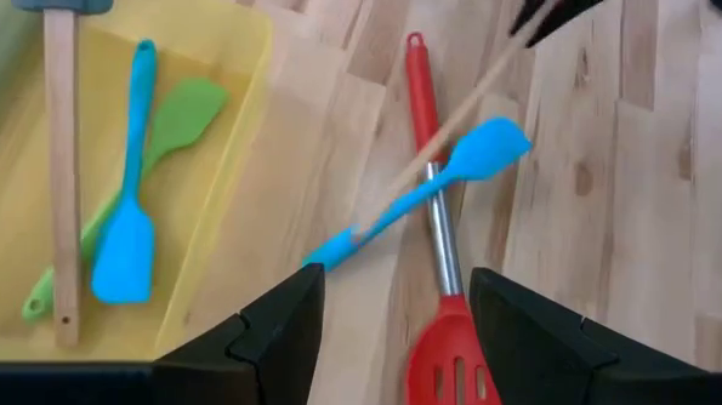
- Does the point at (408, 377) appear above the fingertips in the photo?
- No.
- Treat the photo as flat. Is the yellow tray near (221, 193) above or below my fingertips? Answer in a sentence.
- In the photo, the yellow tray near (221, 193) is above the fingertips.
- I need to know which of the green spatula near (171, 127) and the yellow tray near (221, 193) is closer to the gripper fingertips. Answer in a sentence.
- If you compare the green spatula near (171, 127) and the yellow tray near (221, 193), the one nearest the gripper jaws is the yellow tray.
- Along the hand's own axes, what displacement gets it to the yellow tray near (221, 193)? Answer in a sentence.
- It's 4.7 inches left, 1.1 inches down and 7.5 inches forward in the gripper's frame.
